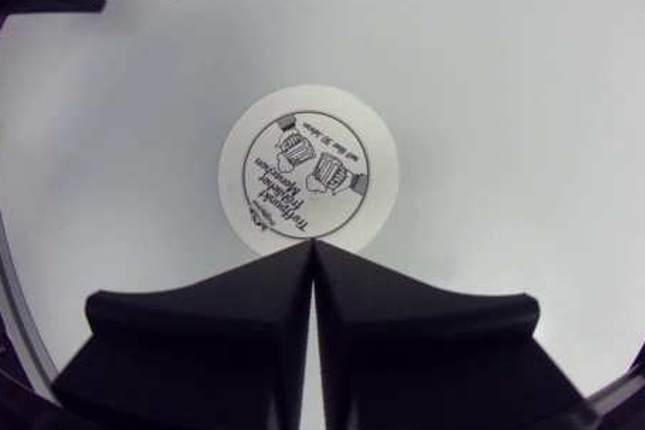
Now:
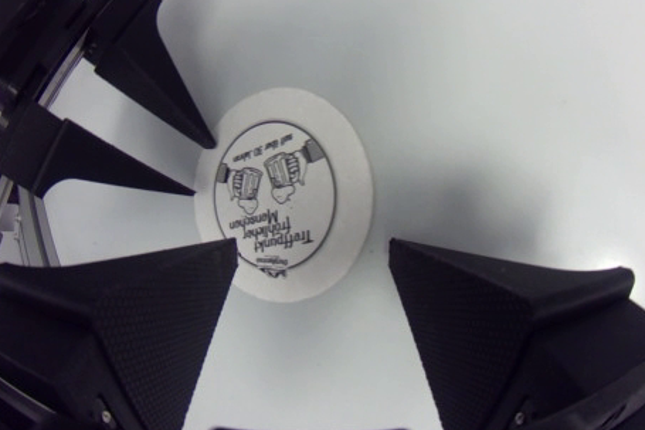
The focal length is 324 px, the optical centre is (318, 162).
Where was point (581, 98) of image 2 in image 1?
[540, 194]
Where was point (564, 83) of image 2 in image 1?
[531, 181]
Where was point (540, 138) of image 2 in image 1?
[506, 217]
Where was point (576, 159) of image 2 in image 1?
[527, 235]
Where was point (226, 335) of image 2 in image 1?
hidden
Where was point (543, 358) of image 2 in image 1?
on the gripper
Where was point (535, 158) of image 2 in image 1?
[499, 230]
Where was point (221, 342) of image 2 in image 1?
hidden
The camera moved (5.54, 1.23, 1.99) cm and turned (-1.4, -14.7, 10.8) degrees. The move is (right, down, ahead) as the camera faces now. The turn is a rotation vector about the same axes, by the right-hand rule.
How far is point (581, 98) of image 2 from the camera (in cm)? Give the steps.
Same point in image 1: (540, 194)
Lens distortion: too large to triangulate
Depth by eye ≈ 9.2 cm
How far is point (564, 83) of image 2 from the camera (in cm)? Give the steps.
Same point in image 1: (531, 181)
Lens distortion: too large to triangulate
Depth by eye ≈ 9.5 cm
